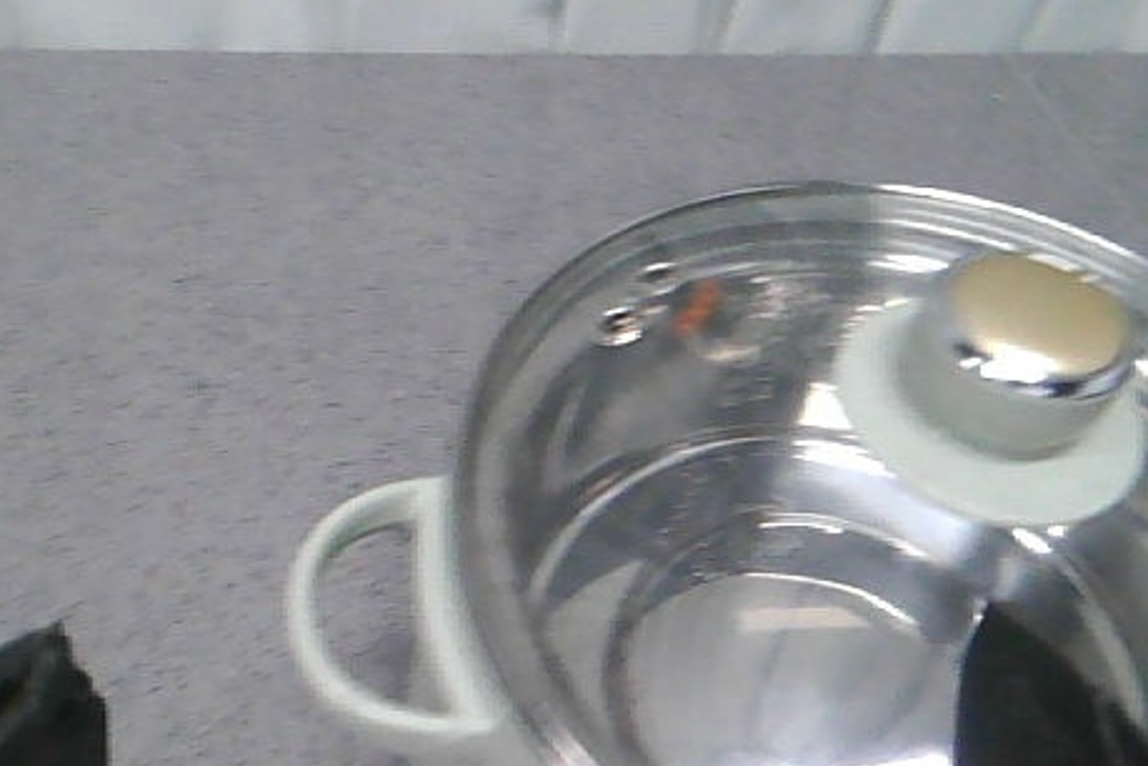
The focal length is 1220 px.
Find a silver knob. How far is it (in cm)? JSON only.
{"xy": [1014, 354], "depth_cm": 25.2}
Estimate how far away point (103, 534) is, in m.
0.438
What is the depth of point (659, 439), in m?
0.377
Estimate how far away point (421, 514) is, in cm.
30.3
